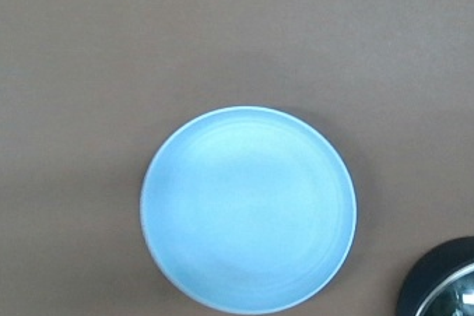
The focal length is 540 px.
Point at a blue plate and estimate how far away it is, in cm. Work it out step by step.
Position in the image: (249, 203)
Edges: (141, 210), (355, 210)
Span in the image = 355 - 141 = 214 px
True span ≈ 19.9 cm
Distance from the camera = focal length · true span / span in the image = 540 · 19.9 / 214 = 50.2 cm
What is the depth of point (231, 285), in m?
0.532
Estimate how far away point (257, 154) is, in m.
0.507
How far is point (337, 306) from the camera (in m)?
0.543
